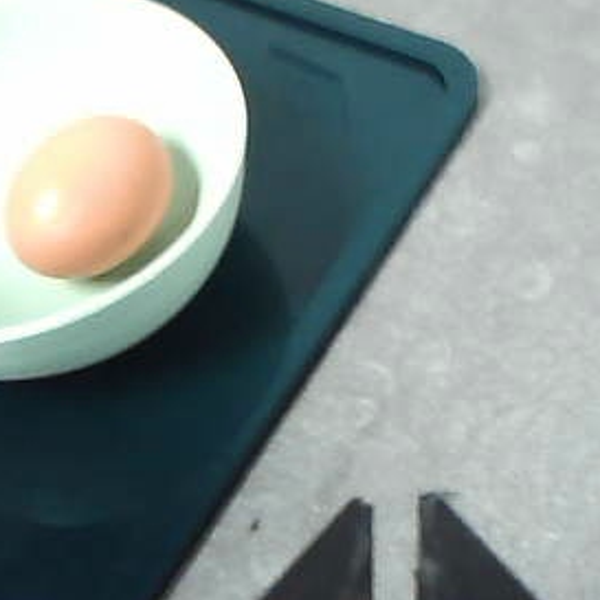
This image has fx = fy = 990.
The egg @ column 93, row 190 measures 5.2 centimetres across.
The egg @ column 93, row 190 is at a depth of 28.2 centimetres.
